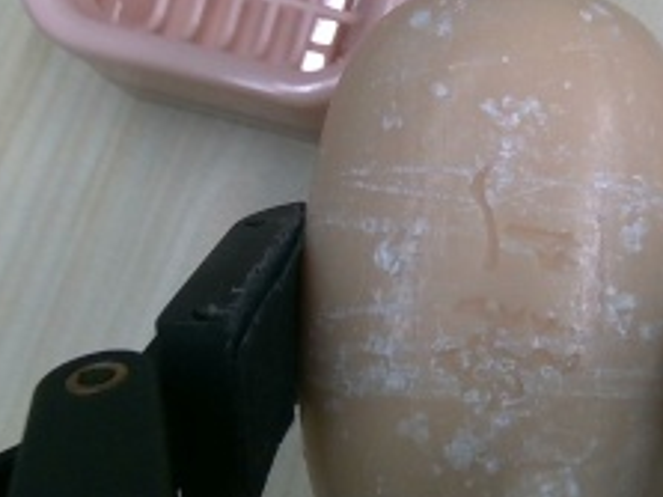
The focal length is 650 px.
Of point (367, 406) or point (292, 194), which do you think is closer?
point (367, 406)

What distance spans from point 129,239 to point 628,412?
0.134 m

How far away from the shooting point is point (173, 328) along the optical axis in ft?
0.231

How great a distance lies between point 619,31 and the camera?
79 millimetres

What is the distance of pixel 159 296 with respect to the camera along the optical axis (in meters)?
0.171

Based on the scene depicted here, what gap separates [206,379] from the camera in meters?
0.071

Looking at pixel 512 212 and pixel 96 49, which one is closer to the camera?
pixel 512 212

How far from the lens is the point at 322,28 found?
0.148 meters

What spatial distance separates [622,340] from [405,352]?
0.025 metres

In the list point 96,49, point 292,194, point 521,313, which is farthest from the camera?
point 292,194

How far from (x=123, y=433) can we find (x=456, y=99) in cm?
5.0

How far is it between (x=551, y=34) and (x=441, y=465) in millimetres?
54

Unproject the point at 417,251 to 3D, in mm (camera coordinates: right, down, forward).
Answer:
(10, 0, 75)

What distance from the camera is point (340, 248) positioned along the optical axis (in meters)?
0.082

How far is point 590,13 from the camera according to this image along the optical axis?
79 mm

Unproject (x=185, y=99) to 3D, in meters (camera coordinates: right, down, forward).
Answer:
(-0.034, -0.036, 0.160)

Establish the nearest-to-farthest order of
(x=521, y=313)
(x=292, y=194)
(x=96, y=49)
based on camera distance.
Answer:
(x=521, y=313)
(x=96, y=49)
(x=292, y=194)

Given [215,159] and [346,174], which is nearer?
[346,174]

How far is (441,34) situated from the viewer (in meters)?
0.081

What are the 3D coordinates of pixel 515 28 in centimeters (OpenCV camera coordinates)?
(2.3, -2.8, 7.8)

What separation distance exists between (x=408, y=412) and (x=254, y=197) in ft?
0.336

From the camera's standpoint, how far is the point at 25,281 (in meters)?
0.178
